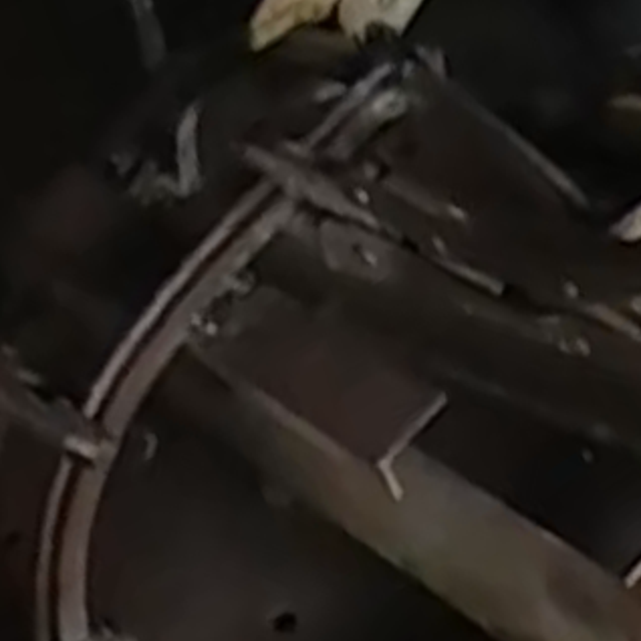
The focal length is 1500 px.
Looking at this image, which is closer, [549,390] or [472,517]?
[472,517]

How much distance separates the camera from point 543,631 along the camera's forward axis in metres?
0.402

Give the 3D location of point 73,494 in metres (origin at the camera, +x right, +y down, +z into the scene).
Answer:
(-0.066, 0.047, 0.408)

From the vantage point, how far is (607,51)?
0.625 meters

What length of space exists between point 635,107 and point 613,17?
0.053 metres

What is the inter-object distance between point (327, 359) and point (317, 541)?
10.2cm

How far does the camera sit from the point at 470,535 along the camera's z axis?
0.424 m

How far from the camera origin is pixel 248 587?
0.475 metres

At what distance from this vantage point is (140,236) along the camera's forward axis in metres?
0.483

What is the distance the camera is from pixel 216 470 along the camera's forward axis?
49.7cm

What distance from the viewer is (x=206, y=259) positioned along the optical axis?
0.412 metres

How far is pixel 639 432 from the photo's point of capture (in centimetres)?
48.2

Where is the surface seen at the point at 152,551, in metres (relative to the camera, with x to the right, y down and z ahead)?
(-0.054, 0.074, 0.484)

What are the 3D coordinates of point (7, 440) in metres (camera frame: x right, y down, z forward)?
(-0.101, 0.039, 0.494)

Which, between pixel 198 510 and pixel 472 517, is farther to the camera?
pixel 198 510

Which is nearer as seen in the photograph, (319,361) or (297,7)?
(319,361)

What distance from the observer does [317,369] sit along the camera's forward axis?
40.1 centimetres

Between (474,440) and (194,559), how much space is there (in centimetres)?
10.0

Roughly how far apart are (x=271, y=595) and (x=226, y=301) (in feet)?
0.348

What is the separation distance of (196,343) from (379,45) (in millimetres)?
102

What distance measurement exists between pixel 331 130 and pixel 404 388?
0.281 feet
